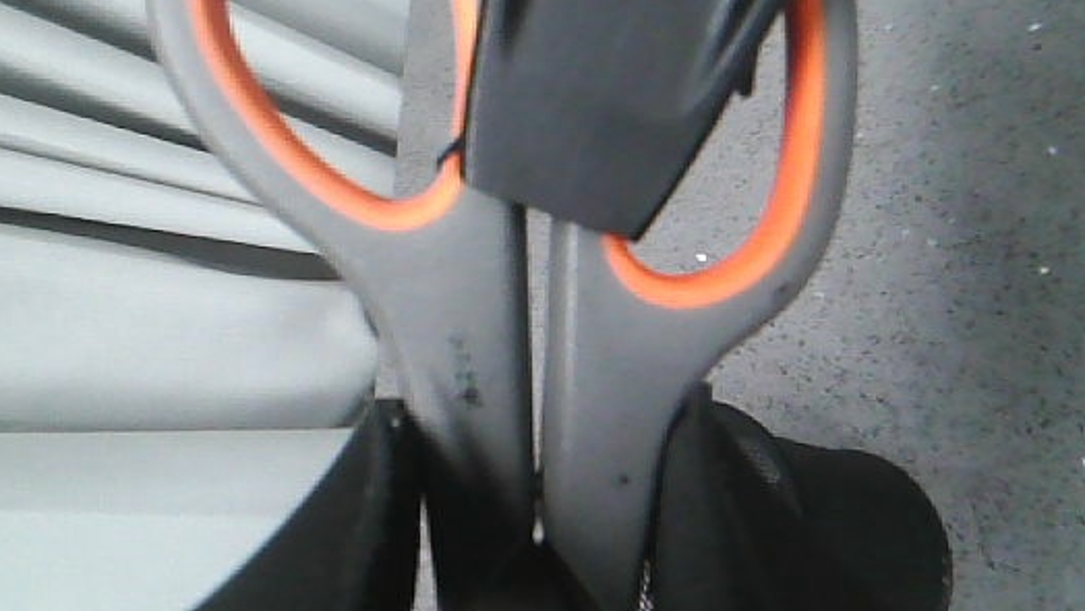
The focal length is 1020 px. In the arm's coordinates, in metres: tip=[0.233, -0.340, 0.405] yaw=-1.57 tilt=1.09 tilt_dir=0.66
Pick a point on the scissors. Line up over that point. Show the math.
Scissors: pixel (555, 518)
Going straight down, the gripper lands at: (542, 477)
Offset right in the image ≈ 0.010 m
Offset up in the image ≈ -0.006 m
Image right, in the arm's axes = (cos(yaw), sin(yaw)) = (cos(-1.57), sin(-1.57)) = (0.001, -1.000)
Image up, in the arm's axes = (-sin(yaw), cos(yaw)) = (1.000, 0.001)
Move = offset right * image right + offset up * image up = 0.010 * (0.001, -1.000) + (-0.006) * (1.000, 0.001) = (-0.006, -0.010) m
New position = tip + move = (0.233, -0.340) + (-0.006, -0.010) = (0.227, -0.350) m
Distance to move = sqrt((-0.006)^2 + (-0.010)^2) = 0.012 m
Lined up before moving (within 0.02 m)? 0.012 < 0.02, so yes
